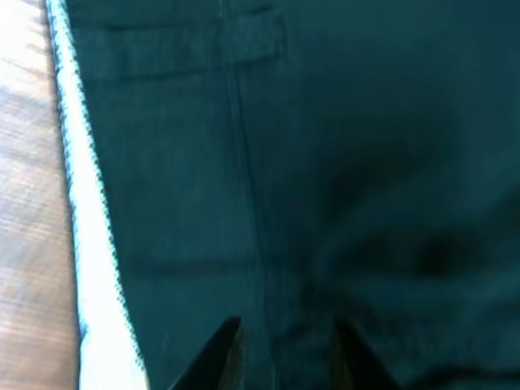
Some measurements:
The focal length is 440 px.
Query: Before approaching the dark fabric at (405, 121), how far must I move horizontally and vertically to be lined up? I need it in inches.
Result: right: 1.4 and up: 1.2
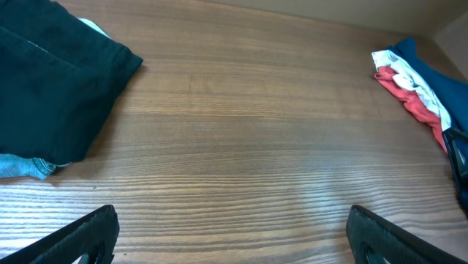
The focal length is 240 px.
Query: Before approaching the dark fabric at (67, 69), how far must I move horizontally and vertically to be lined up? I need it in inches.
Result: left: 9.9 and up: 0.1
